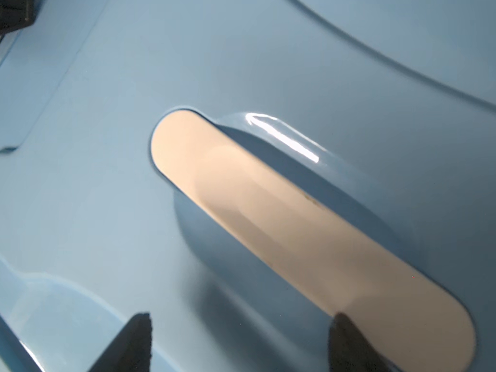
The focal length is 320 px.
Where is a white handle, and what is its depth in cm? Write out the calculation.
Pixel: (354, 279)
Edges: (286, 280), (336, 214)
Size in pixels = √((336 - 286)² + (280 - 214)²) = 83 px
Real size ≈ 2.4 cm
Distance = focal length × real size / size in pixels = 320 × 2.4 / 83 = 9.3 cm
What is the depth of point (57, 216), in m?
0.128
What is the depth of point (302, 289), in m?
0.099
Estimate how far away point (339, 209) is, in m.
0.100
